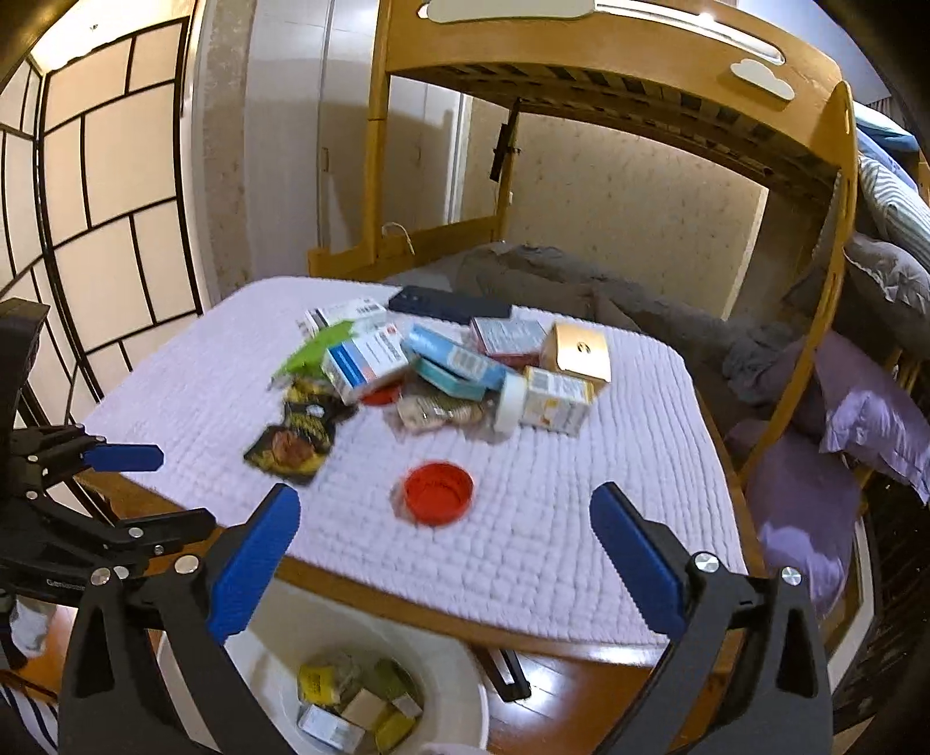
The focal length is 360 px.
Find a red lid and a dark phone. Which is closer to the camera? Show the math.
Red lid: pixel (439, 493), depth: about 24.9 cm
Dark phone: pixel (447, 302), depth: about 46.9 cm
Compare the depths: 24.9 < 46.9
Closer to the camera: red lid
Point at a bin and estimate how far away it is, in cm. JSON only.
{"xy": [458, 667], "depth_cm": 22.5}
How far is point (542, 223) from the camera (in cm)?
231.3
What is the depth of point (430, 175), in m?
2.164
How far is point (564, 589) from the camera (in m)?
0.196
